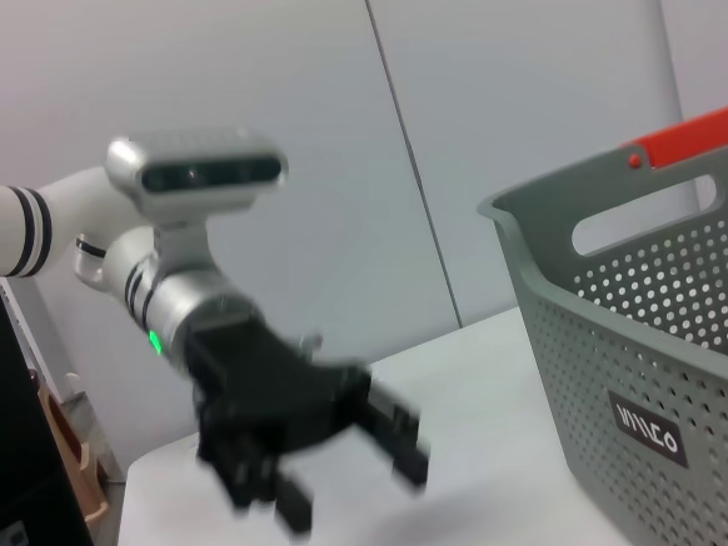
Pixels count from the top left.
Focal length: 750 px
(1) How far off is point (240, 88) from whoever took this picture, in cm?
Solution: That's 76.8 cm.
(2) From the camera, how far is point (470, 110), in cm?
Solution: 82.1 cm, roughly.
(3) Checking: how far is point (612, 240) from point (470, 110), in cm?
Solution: It's about 23.1 cm.
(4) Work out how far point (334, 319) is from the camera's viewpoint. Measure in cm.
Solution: I'd estimate 83.1 cm.
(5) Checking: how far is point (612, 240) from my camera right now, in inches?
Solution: I'd estimate 34.8 in.
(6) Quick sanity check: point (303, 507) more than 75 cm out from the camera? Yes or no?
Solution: no
